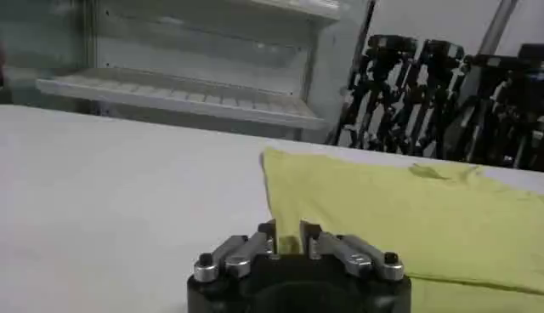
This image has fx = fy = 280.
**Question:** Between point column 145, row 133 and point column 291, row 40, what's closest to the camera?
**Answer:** Point column 145, row 133

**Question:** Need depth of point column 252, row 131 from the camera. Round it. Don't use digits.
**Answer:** One hundred thirty-three centimetres

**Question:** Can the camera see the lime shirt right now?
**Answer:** Yep

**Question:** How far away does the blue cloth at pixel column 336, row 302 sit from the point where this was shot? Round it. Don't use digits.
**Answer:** No blue cloth in view

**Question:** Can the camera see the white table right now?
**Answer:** Yep

